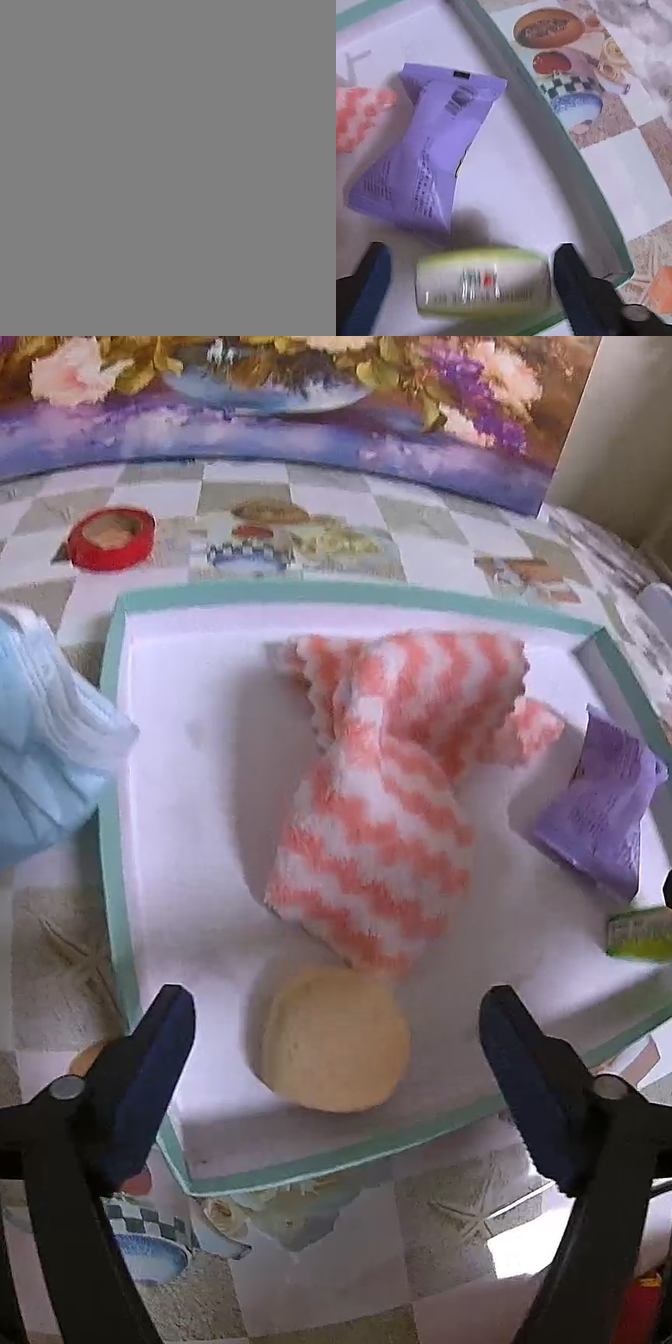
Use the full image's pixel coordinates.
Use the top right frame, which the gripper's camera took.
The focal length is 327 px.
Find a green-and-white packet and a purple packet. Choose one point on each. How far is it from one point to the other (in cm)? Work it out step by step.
Green-and-white packet: pixel (484, 283), depth ≈ 10.8 cm
Purple packet: pixel (426, 149), depth ≈ 15.5 cm
Difference across the image ≈ 5.4 cm
Depth difference = 15.5 - 10.8 = 4.7 cm
Total distance = √(difference across the image² + depth difference²) = √(5.4² + 4.7²) = 7.2 cm
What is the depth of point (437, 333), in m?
0.16
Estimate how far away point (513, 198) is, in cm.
17.9
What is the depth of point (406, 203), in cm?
16.0
